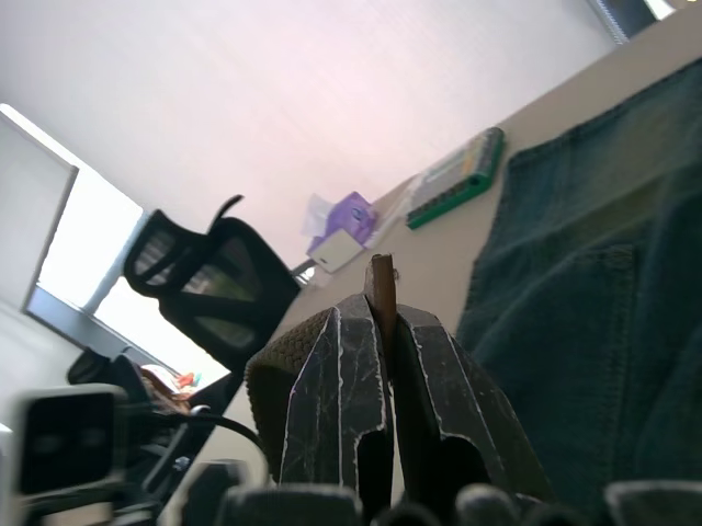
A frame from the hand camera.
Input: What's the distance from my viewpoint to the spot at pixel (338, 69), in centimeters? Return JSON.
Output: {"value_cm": 92.1}
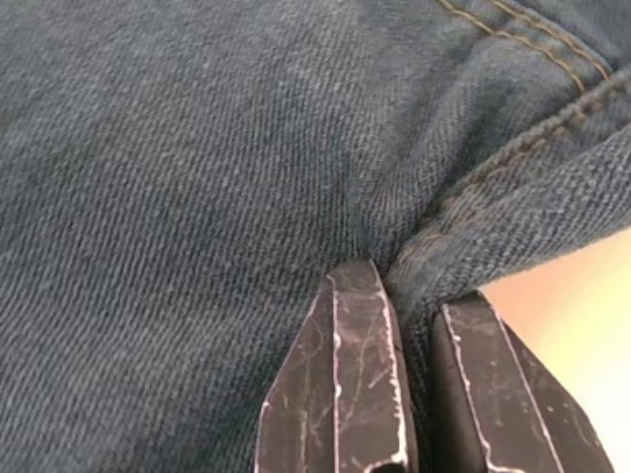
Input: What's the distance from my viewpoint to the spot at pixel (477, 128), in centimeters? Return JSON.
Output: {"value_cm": 10.3}
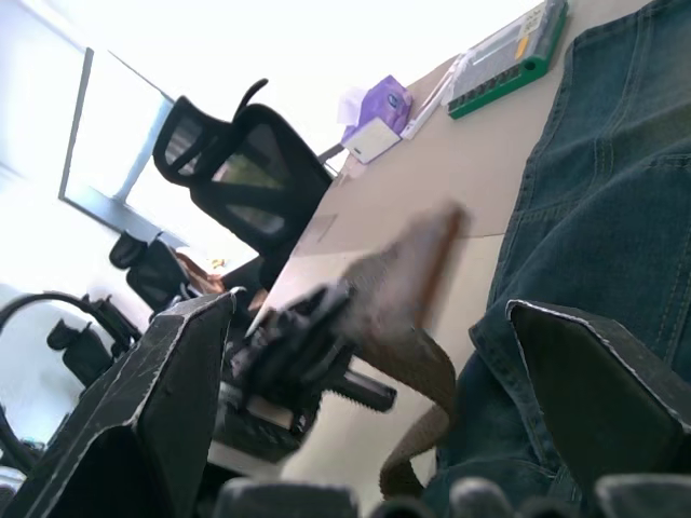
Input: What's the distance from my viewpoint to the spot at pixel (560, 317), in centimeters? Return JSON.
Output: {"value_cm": 8.2}
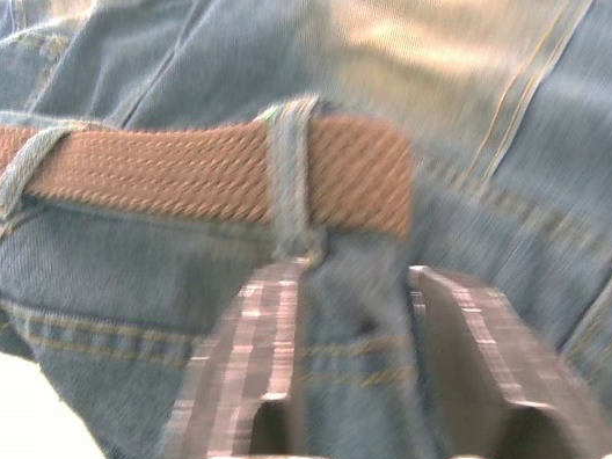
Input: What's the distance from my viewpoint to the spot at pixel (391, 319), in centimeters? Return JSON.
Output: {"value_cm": 9.7}
